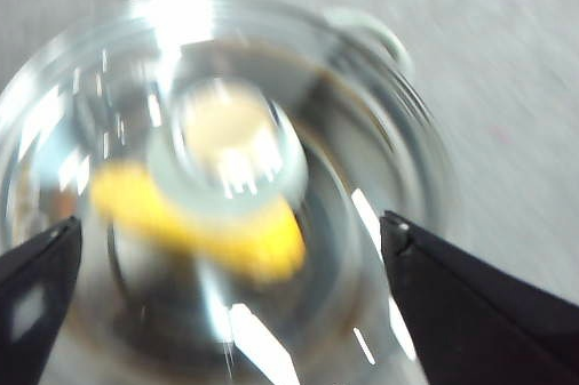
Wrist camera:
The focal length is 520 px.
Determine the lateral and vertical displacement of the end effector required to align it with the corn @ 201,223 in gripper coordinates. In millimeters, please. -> left: 13 mm, down: 48 mm
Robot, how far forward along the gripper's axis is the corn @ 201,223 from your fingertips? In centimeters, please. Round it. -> around 8 cm
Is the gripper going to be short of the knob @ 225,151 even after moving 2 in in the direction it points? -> yes
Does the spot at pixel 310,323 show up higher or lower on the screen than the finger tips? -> lower
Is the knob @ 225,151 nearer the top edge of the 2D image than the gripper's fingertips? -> yes
